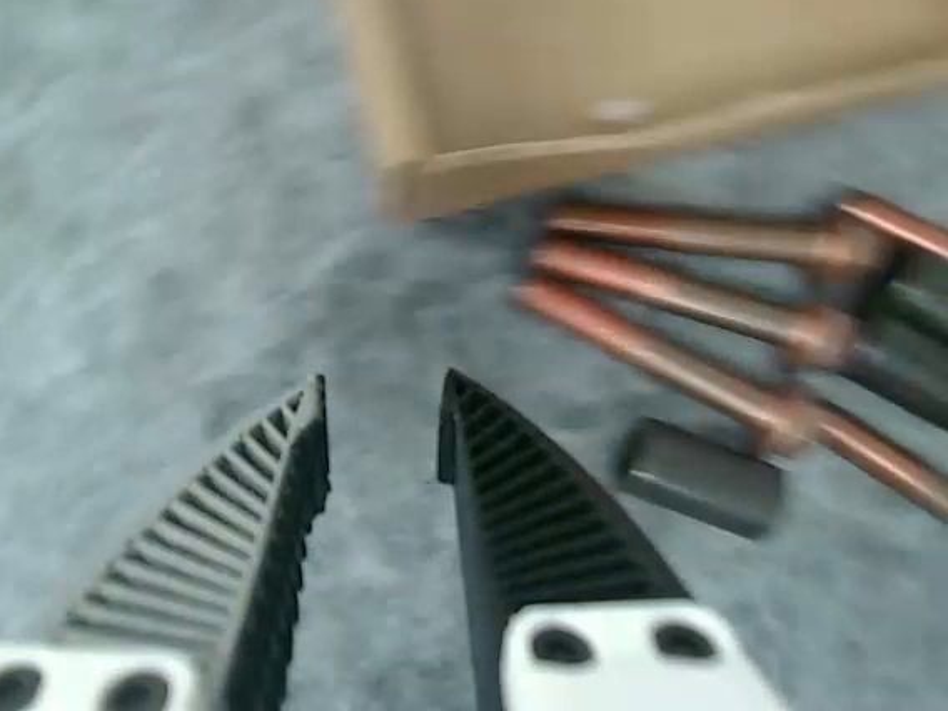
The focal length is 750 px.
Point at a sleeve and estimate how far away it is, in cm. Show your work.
Position in the image: (701, 479)
Opposite edges: (686, 514), (714, 441)
Size in the image = √((714 - 686)² + (514 - 441)²) = 78 px
True size ≈ 1.7 cm
Depth = focal length · true size / size in the image = 750 · 1.7 / 78 = 16.3 cm
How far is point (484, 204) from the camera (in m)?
0.180
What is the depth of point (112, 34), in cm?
18.6
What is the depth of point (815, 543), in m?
0.178
